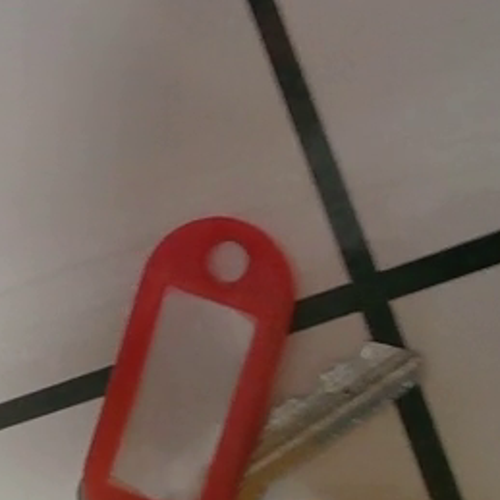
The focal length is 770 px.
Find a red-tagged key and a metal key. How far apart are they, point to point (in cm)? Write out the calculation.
Red-tagged key: pixel (186, 400), depth ≈ 10.8 cm
Metal key: pixel (305, 423), depth ≈ 10.2 cm
Difference across the image ≈ 1.6 cm
Depth difference = 10.8 − 10.2 = 0.6 cm
Straight-line distance = √(difference across the image² + depth difference²) = √(1.6² + 0.6²) = 1.7 cm
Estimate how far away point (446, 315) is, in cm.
9.6
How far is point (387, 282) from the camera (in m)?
0.099
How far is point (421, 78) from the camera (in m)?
0.097
